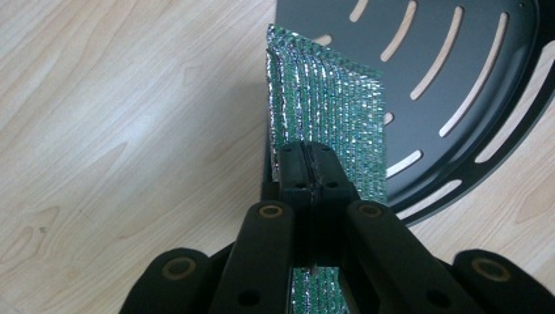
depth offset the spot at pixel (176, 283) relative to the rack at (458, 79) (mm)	-183
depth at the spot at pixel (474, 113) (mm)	239
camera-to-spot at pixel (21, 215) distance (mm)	217
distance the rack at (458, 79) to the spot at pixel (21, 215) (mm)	367
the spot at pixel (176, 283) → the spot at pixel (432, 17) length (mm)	271
